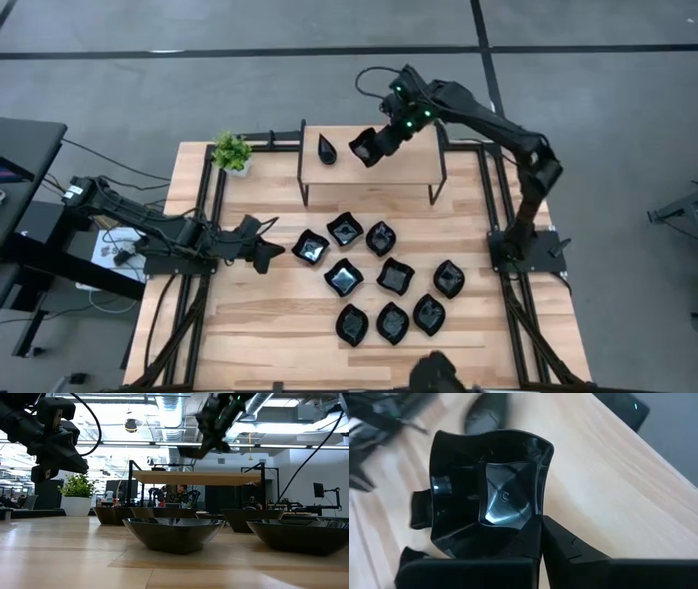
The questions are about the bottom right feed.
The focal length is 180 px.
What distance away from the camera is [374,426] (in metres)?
0.47

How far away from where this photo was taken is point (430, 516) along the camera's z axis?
15.97 inches

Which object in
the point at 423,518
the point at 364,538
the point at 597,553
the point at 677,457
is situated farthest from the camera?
the point at 677,457

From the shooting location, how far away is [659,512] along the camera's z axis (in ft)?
0.55

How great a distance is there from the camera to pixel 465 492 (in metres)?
0.13

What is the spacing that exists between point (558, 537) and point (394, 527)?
0.55m

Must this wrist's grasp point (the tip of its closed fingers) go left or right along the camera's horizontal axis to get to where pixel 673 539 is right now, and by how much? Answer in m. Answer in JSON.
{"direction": "right", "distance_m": 0.126}

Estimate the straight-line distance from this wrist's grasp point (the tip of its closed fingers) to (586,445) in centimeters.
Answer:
13.8

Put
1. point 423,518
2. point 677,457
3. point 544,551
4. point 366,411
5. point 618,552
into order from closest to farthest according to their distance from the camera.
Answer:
1. point 544,551
2. point 618,552
3. point 423,518
4. point 366,411
5. point 677,457

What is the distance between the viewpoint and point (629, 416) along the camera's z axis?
65.4 centimetres

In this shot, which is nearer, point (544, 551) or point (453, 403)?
point (544, 551)

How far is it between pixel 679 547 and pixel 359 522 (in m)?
0.73

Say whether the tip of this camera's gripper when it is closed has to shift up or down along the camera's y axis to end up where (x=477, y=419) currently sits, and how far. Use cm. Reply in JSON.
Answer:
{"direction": "up", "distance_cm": 11.4}

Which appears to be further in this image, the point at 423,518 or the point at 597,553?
the point at 423,518

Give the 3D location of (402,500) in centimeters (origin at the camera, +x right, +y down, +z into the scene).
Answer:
(-33.5, 2.3, 48.8)

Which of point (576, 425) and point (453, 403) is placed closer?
point (576, 425)

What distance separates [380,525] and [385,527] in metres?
0.03

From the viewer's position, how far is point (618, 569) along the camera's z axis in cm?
3.6

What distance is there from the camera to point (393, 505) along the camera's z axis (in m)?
0.49

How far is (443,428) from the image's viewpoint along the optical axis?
48.9 cm

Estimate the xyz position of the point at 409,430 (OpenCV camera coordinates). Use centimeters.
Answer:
(-34.2, -18.5, 52.8)

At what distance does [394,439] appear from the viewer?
0.54 metres

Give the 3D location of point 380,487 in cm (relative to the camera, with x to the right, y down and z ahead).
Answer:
(-43.0, -1.6, 52.5)

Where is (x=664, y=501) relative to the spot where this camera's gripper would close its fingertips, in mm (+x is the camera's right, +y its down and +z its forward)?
(125, -10, 59)

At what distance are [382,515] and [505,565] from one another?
2.020ft

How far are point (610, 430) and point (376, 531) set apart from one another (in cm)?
61.8

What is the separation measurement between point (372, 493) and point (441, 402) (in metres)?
0.34
